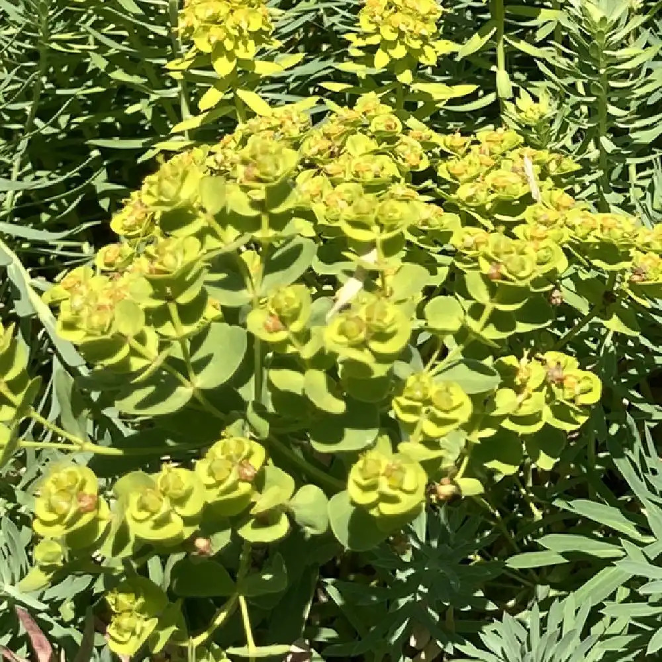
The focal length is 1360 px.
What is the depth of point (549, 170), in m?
0.486
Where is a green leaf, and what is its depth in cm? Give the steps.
Pixel: (602, 516)
Opposite edges: (559, 499), (644, 538)
Size in pixels = sqrt((644 - 559)^2 + (538 - 499)^2) = 94 px
Real size: about 3.3 cm
Depth = focal length * real size / size in pixels = 1360 * 3.3 / 94 = 47.7 cm
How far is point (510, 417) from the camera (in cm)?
42.4
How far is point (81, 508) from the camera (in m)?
0.373
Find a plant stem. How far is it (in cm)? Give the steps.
Pixel: (30, 114)
Opposite edges: (8, 220), (46, 9)
Size in pixels = sqrt((46 - 8)^2 + (220 - 9)^2) = 214 px
Real size: about 9.0 cm
Depth = focal length * real size / size in pixels = 1360 * 9.0 / 214 = 57.2 cm
